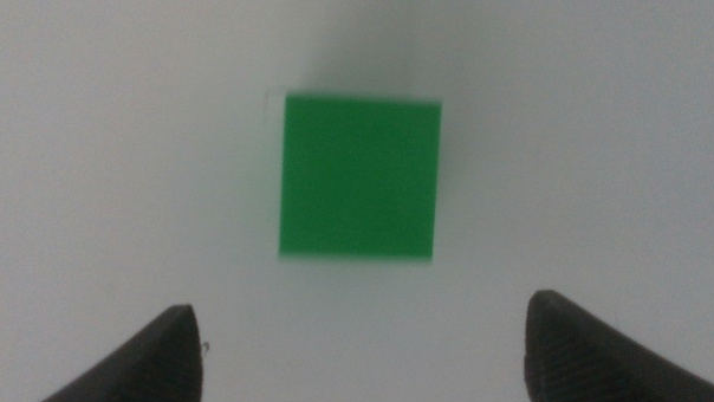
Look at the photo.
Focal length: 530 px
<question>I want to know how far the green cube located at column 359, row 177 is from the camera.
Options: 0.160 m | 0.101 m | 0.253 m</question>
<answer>0.160 m</answer>
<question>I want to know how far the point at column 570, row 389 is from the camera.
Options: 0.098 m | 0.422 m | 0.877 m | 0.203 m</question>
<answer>0.098 m</answer>
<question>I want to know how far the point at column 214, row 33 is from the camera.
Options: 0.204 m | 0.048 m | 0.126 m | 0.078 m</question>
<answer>0.204 m</answer>
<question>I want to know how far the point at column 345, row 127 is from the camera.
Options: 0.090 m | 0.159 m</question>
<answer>0.159 m</answer>
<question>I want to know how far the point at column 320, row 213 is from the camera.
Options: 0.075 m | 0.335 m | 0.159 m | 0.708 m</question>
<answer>0.159 m</answer>
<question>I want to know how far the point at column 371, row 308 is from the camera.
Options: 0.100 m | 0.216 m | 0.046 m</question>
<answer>0.216 m</answer>
